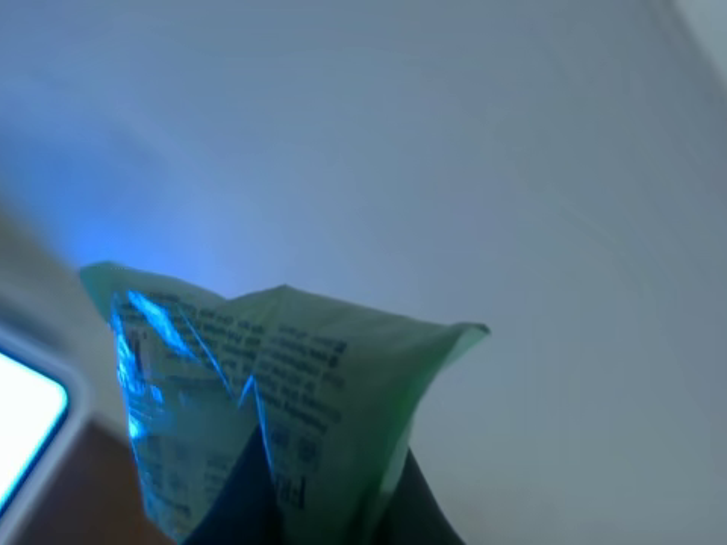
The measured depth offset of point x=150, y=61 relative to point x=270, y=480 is 11 cm.
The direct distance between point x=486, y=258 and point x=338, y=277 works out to 7 cm.
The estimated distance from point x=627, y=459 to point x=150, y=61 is 30 cm.
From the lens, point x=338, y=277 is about 23 cm away.
